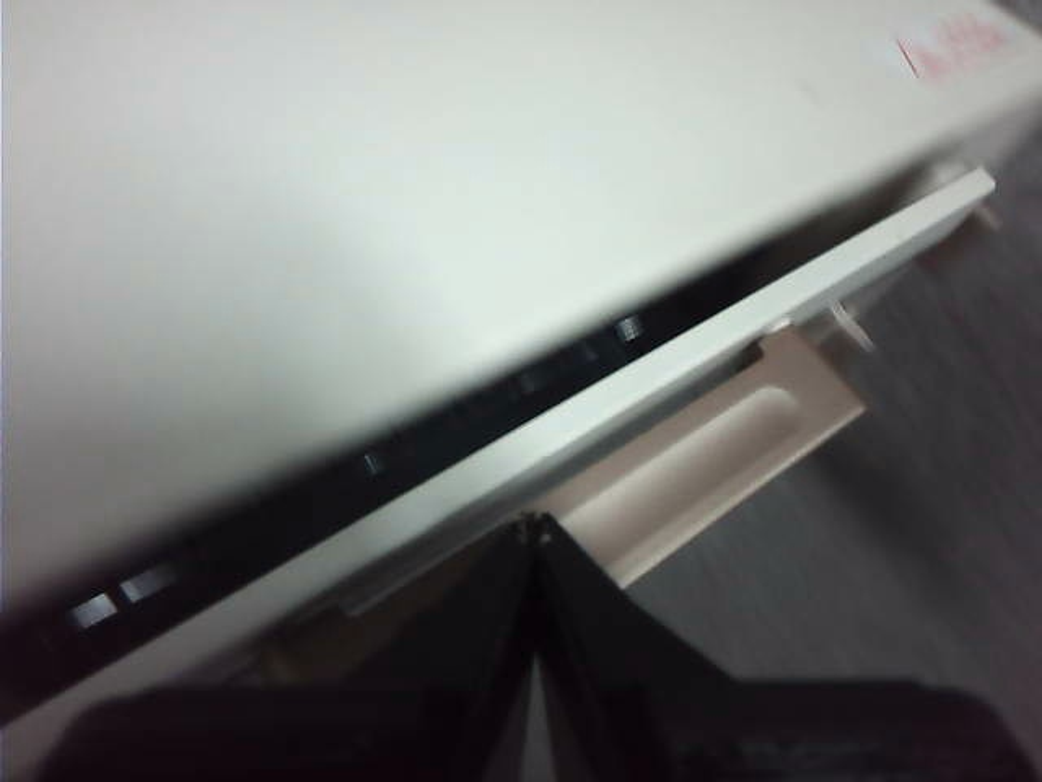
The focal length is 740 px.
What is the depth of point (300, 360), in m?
0.128
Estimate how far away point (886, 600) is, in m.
0.338
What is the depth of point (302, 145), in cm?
15.2
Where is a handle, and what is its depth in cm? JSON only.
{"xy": [635, 492], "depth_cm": 13.8}
